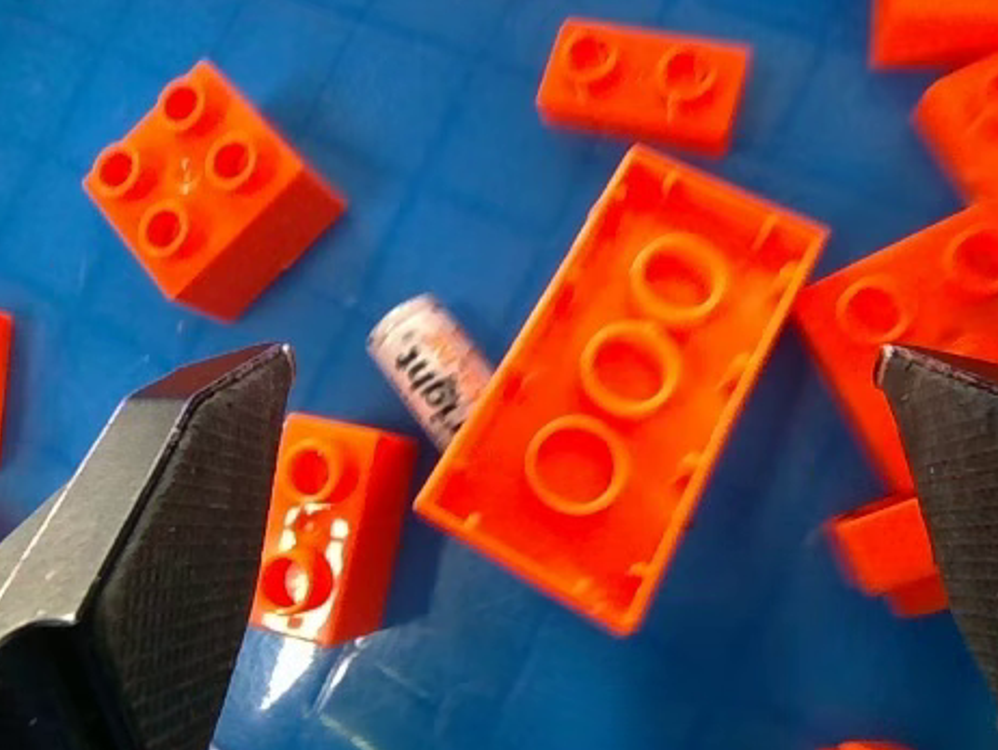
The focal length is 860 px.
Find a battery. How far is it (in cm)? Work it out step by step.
Pixel: (422, 351)
Endpoints: (397, 393), (469, 341)
Apparent span = sqrt((469 - 397)^2 + (393 - 341)^2) = 89 px
Real span: about 1.4 cm
Distance = focal length * real span / apparent span = 860 * 1.4 / 89 = 13.5 cm
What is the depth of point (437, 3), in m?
0.163
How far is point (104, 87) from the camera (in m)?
0.176
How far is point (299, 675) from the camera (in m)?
0.138
